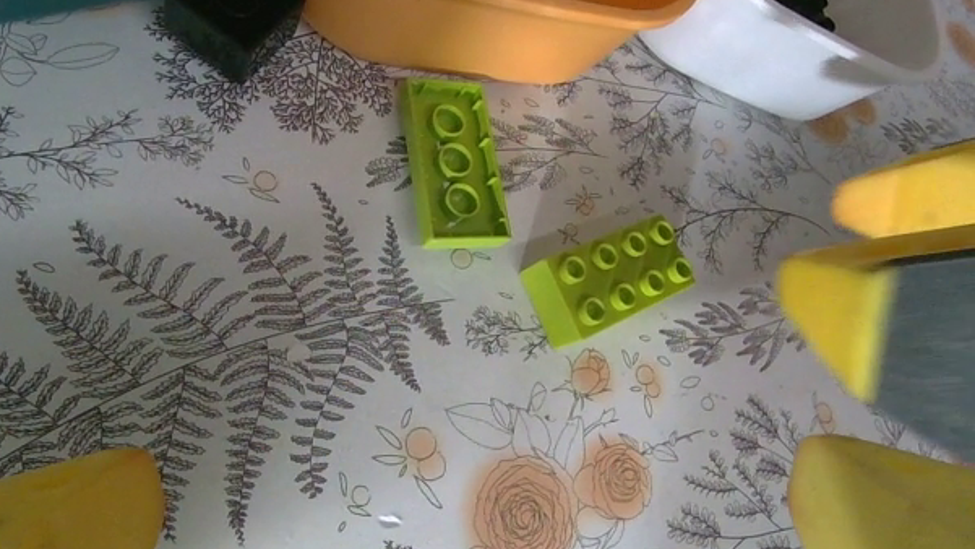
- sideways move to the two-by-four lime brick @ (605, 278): 2 inches to the right
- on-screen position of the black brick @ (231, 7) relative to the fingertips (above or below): above
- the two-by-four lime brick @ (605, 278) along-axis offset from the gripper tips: 5 inches
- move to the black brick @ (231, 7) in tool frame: 3 inches to the left, 2 inches up, 6 inches forward
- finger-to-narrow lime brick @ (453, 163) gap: 6 inches
